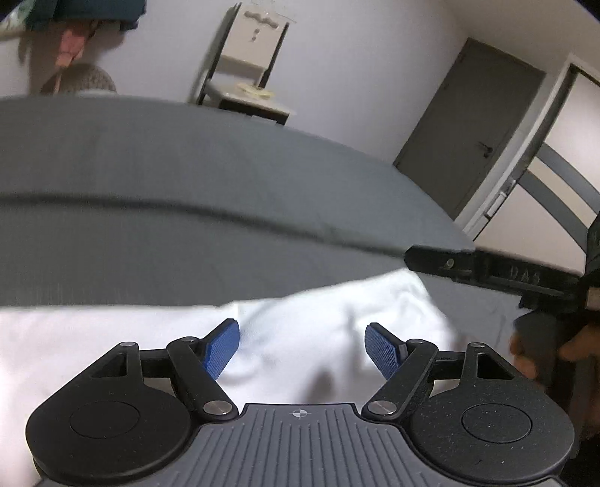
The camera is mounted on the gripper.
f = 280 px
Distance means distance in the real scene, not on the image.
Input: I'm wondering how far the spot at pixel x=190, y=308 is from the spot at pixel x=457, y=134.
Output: around 2.75 m
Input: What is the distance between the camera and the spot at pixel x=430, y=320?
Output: around 0.27 m
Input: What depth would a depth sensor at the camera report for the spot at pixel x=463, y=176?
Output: around 2.16 m
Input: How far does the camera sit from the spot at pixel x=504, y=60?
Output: around 1.59 m
